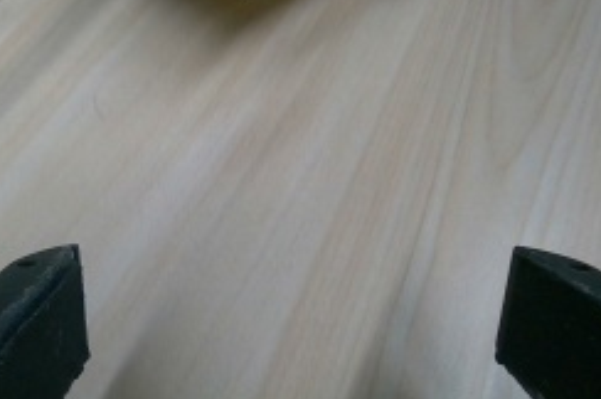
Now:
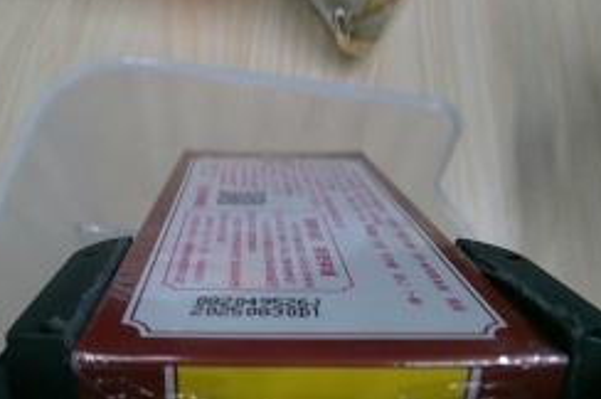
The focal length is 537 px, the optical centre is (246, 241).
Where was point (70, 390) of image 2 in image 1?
on the gripper
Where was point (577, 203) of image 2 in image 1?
out of view
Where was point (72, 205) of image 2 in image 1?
out of view
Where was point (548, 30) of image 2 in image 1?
out of view
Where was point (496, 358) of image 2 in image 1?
moved
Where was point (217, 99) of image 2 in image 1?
out of view
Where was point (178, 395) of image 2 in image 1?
moved
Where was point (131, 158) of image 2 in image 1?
out of view
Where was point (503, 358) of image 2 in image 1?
out of view
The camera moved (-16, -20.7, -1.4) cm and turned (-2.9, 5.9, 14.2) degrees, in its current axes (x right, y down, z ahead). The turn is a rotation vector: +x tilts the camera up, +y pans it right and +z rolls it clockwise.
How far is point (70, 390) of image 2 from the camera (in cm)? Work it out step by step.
Same point in image 1: it moves with the camera, so can't triangulate
Depth by eye ≈ 6.6 cm
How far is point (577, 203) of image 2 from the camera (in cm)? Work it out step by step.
Same point in image 1: out of view, so can't triangulate
Depth by eye ≈ 25.6 cm
